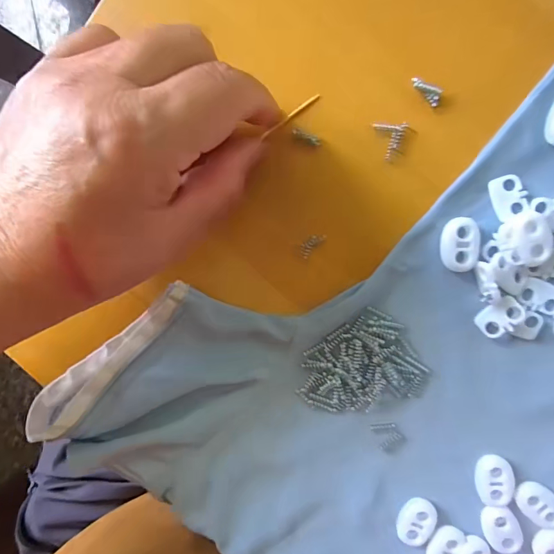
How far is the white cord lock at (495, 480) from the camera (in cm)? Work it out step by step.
Opposite edges: (495, 454), (495, 506)
True size ≈ 2.3 cm
Size in pixels = 506 - 454 = 52 px
Focal length ≈ 390 px
Distance = focal length * true size / size in pixels = 390 * 2.3 / 52 = 17.2 cm
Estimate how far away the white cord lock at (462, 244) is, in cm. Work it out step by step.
Opposite edges: (460, 217), (460, 272)
True size ≈ 2.3 cm
Size in pixels = 272 - 217 = 55 px
Distance = focal length * true size / size in pixels = 390 * 2.3 / 55 = 16.3 cm
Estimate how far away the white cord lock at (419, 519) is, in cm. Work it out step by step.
Opposite edges: (416, 497), (416, 546)
True size ≈ 2.2 cm
Size in pixels = 546 - 497 = 49 px
Distance = focal length * true size / size in pixels = 390 * 2.2 / 49 = 17.5 cm
